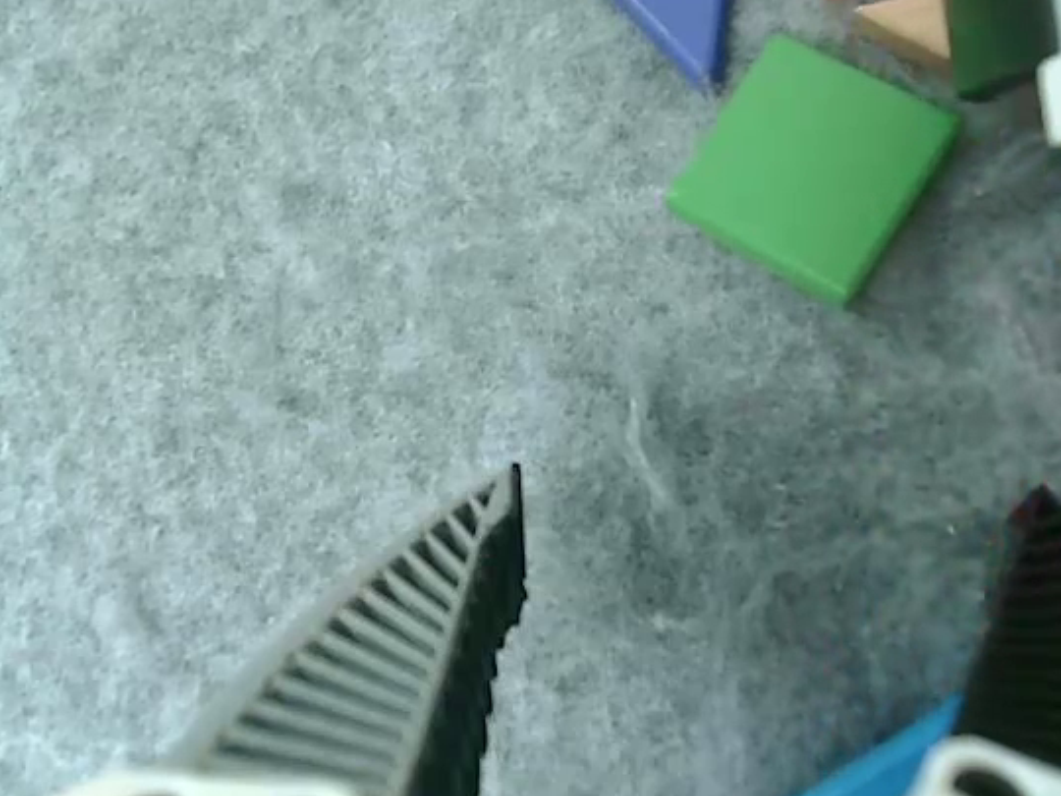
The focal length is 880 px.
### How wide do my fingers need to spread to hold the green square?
I'd put it at 1.4 in.

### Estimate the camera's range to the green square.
It's roughly 5.7 in from the lens.

